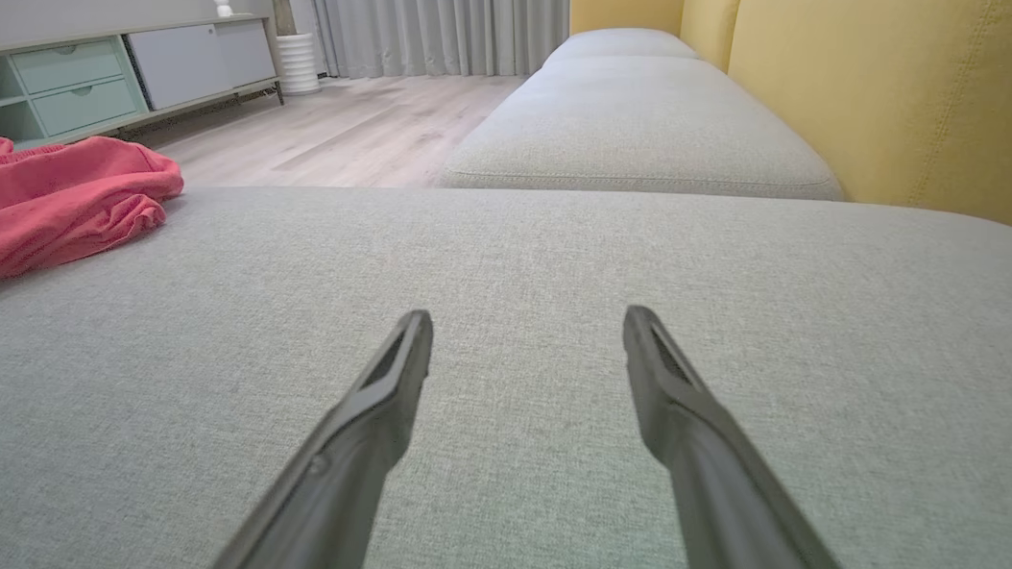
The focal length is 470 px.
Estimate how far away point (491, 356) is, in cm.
24.1
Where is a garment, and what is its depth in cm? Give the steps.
Position in the image: (30, 205)
Endpoints: (33, 148), (51, 268)
Size in the image = sqrt((51 - 33)**2 + (268 - 148)**2) = 121 px
True size ~ 9.4 cm
Depth = focal length * true size / size in the image = 470 * 9.4 / 121 = 36.5 cm
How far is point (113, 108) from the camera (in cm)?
190.6
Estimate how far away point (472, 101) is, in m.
2.777
